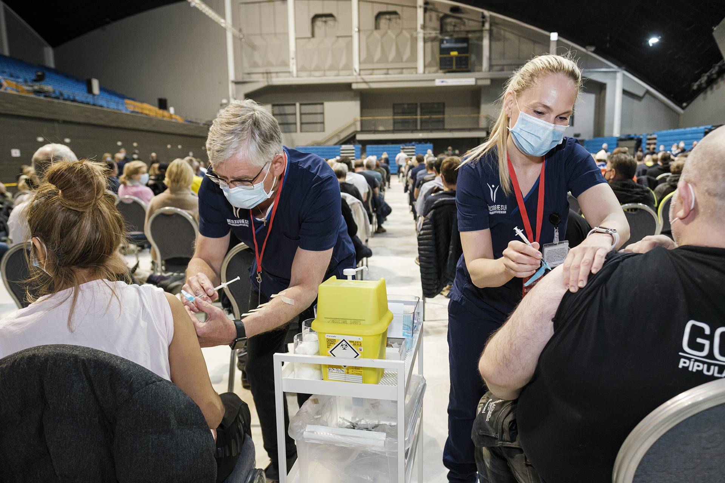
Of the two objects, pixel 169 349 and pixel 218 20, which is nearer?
pixel 169 349

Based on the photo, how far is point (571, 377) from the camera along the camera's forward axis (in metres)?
0.79

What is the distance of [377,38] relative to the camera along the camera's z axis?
20.7 meters

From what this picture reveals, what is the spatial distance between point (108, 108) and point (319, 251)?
52.5 feet

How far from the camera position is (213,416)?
1.12 metres

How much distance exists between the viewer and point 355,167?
366 inches

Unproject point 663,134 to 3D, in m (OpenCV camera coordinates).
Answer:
(11.18, -3.99, 17.02)

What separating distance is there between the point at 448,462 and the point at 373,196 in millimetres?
6134

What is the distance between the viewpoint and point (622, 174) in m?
3.56

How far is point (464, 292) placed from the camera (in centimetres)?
150

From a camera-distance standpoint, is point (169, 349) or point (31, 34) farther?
point (31, 34)

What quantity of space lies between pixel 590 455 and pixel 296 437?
2.38 feet

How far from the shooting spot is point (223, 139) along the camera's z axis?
1373 mm

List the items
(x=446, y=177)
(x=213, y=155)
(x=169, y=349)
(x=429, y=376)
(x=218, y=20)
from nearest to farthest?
1. (x=169, y=349)
2. (x=213, y=155)
3. (x=429, y=376)
4. (x=446, y=177)
5. (x=218, y=20)

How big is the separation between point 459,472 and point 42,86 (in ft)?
46.3

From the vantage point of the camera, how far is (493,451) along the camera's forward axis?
1.14 metres

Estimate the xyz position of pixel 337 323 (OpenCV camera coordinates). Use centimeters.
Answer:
(-6, 20, 112)

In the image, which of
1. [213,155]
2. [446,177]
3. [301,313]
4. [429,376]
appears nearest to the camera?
[213,155]

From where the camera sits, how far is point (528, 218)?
57.1 inches

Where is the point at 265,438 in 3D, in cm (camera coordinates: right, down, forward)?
(-36, 74, 171)

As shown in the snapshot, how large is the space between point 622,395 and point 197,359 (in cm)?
88

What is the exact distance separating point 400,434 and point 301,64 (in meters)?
21.9

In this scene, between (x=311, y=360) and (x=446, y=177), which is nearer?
(x=311, y=360)
